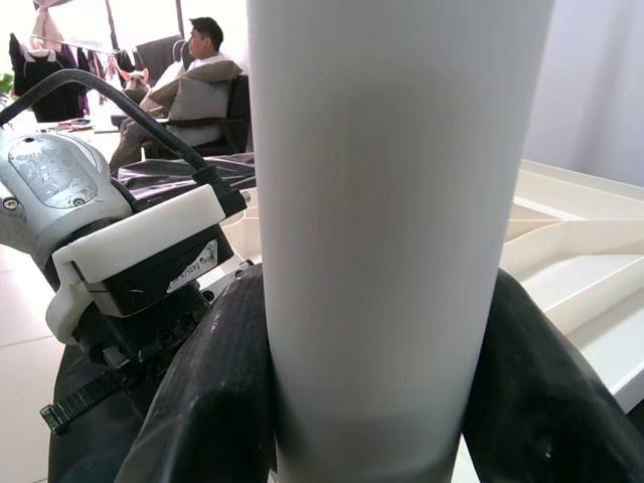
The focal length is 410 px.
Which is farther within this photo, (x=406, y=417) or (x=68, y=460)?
(x=68, y=460)

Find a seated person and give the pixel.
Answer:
(196, 74)

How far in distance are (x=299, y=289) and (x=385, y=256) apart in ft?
0.042

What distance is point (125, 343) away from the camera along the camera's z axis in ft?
0.509

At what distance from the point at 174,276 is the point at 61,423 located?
8.3 centimetres

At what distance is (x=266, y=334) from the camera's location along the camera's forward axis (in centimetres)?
6.3

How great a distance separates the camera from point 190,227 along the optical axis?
0.460 feet

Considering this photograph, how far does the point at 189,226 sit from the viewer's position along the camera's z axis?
0.140 m

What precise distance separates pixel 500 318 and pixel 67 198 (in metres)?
0.170

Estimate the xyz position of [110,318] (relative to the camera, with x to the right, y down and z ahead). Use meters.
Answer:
(-0.082, 0.033, 0.153)

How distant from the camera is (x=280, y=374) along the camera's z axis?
0.062m

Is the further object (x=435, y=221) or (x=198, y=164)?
(x=198, y=164)

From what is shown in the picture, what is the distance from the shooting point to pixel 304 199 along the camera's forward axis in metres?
0.054

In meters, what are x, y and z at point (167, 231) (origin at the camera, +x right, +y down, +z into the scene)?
(-0.053, 0.000, 0.135)

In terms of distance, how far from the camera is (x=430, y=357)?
5.6cm

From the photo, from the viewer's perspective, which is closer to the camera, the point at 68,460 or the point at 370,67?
the point at 370,67

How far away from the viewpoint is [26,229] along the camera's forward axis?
0.163m

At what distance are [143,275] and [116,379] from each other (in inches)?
2.60
